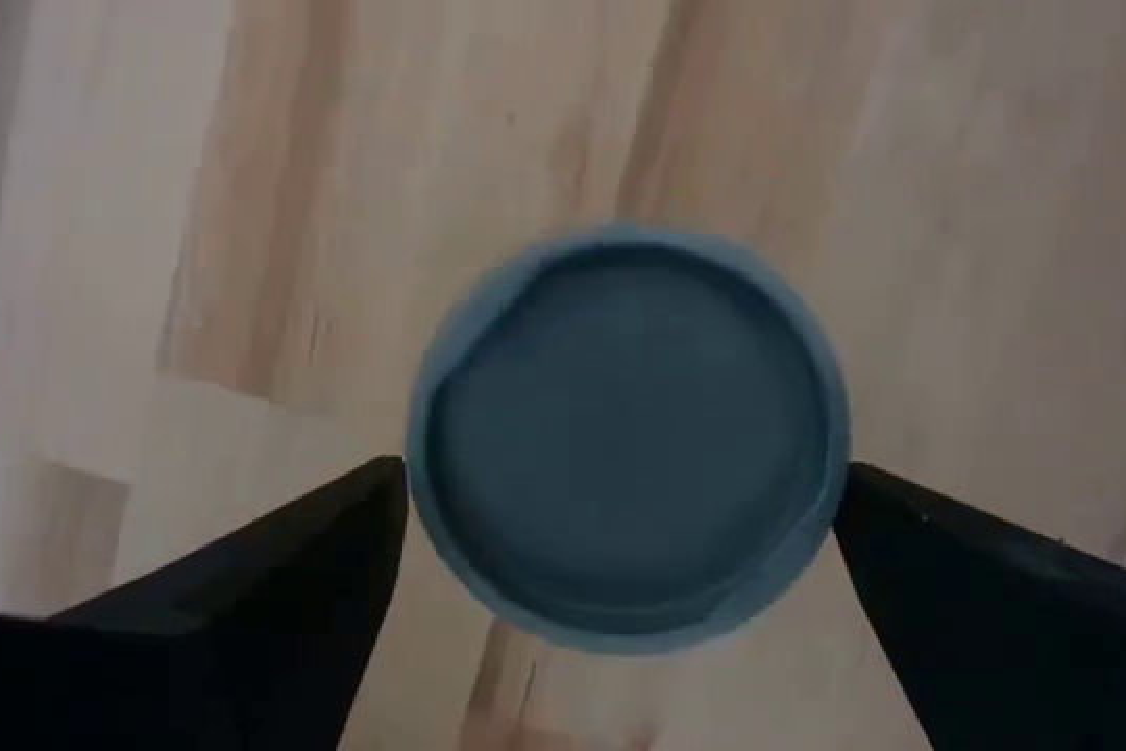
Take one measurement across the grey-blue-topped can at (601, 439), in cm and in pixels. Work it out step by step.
Real span ≈ 6.5 cm
Edge pixels: (407, 439), (847, 439)
Span in pixels = 847 - 407 = 440 px
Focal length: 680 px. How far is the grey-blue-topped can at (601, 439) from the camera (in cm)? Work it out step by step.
Depth = focal length · real span / span in pixels = 680 · 6.5 / 440 = 10.0 cm
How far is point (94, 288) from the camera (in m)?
0.15
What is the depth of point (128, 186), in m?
0.15
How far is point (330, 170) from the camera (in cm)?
15.0
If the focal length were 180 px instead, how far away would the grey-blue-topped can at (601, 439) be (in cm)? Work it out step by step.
Depth = focal length · real span / span in pixels = 180 · 6.5 / 440 = 2.7 cm
